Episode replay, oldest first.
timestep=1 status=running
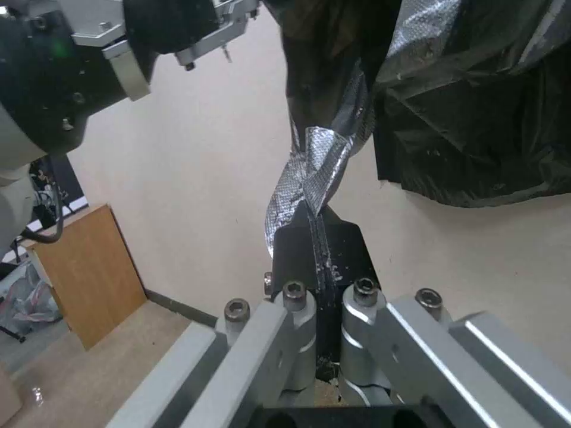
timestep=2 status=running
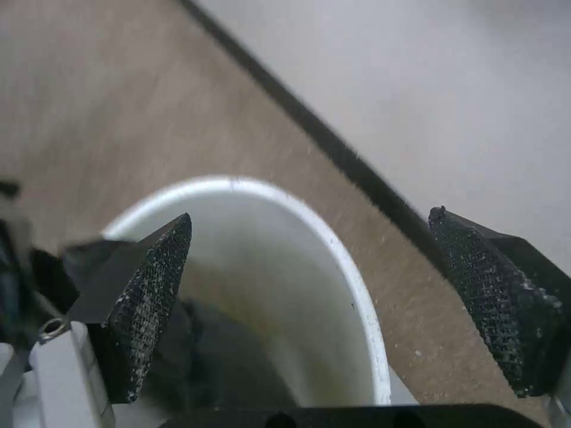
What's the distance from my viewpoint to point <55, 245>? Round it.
23 inches
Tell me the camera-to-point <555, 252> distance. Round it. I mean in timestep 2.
13 inches
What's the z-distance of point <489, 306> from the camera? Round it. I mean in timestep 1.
17 inches
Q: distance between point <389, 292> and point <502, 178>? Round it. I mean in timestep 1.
10 inches
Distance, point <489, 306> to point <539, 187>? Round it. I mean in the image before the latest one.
7 inches
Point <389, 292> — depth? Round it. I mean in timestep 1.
21 inches
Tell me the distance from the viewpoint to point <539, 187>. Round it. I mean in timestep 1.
12 inches
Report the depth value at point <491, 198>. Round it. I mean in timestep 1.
13 inches
